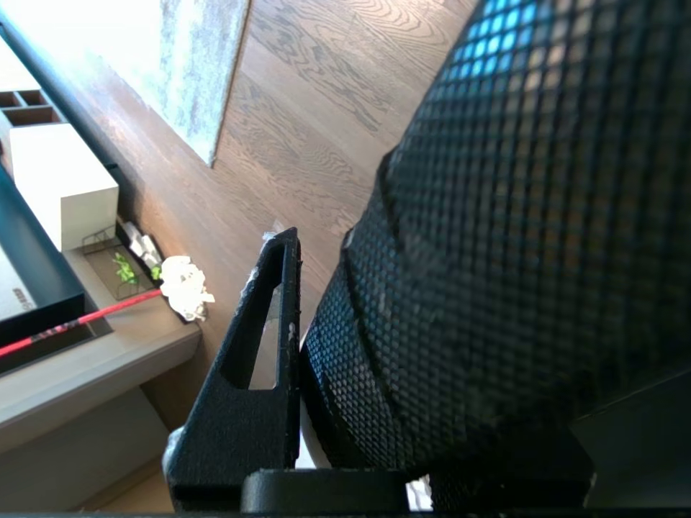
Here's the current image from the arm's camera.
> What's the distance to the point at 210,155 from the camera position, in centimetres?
Somewhere near 201.6 centimetres.
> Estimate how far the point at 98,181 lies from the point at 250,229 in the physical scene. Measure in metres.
Best guess: 1.112 metres.
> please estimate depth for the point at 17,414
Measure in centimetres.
Its depth is about 187.9 centimetres.
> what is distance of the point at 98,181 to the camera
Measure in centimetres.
Somewhere near 248.4 centimetres.
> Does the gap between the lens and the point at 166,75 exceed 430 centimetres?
No
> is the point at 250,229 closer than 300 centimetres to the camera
Yes
